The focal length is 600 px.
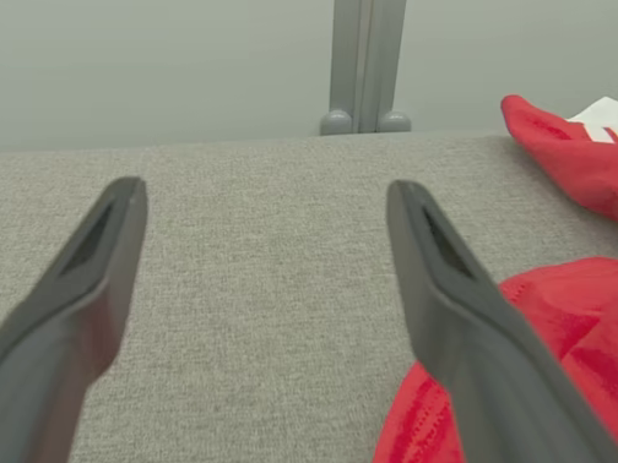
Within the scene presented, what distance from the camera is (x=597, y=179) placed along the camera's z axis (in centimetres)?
30.3

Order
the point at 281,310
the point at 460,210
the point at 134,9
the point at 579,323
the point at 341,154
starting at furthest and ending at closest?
the point at 134,9 → the point at 341,154 → the point at 460,210 → the point at 281,310 → the point at 579,323

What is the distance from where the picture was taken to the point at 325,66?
69.0 cm

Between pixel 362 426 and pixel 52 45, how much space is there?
22.48 inches

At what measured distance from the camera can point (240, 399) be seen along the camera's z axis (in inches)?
8.77

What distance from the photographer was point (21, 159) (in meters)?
0.37

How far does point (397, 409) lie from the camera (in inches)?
8.30

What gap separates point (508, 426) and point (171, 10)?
631mm

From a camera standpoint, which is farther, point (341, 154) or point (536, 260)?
point (341, 154)

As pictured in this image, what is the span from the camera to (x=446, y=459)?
20.0 cm

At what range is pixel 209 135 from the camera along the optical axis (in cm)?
71.9

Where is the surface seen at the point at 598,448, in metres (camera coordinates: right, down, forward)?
(0.030, 0.022, 0.068)

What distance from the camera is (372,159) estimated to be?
38.0 centimetres

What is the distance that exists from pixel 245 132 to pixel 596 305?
55.5cm

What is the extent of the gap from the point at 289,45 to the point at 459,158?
13.68 inches

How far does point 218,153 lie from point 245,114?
0.34 meters

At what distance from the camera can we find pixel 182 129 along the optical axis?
707mm

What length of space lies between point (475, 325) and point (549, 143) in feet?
0.94

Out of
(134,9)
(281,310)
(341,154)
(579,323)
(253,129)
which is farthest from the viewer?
(253,129)

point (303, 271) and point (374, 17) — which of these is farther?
point (374, 17)

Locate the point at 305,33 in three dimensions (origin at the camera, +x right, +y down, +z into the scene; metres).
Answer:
(-0.001, -0.226, 0.662)

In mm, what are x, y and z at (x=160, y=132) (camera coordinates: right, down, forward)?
(-178, -120, 704)

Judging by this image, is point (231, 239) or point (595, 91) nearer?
point (231, 239)
